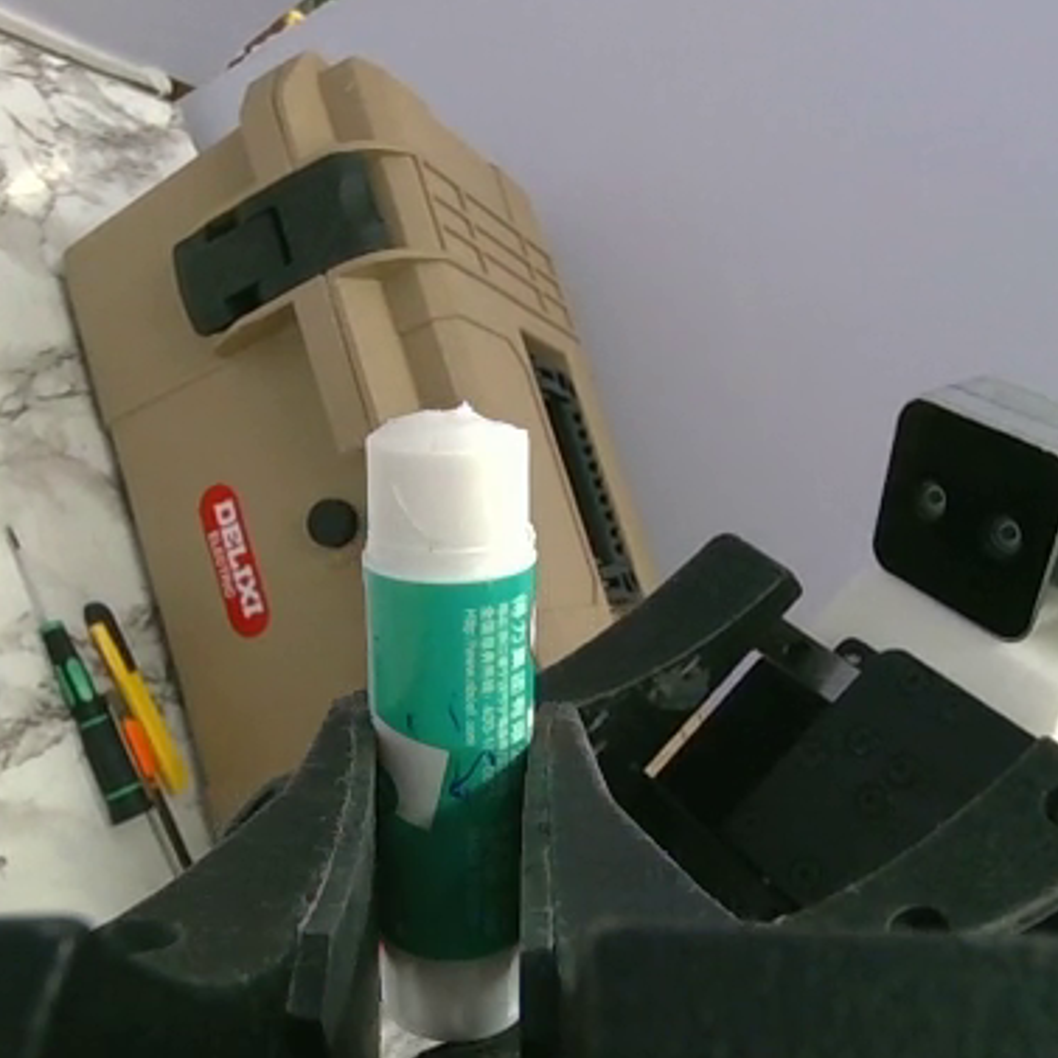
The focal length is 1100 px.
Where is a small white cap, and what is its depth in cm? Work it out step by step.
Location: (447, 475)
Opposite edges: (450, 411), (450, 582)
Size in pixels = 582 − 411 = 171 px
Physical size ≈ 1.8 cm
Depth = focal length × physical size ÷ size in pixels = 1100 × 1.8 ÷ 171 = 11.6 cm
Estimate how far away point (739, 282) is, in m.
0.713
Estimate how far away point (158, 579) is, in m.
0.578
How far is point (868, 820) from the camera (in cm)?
20.1
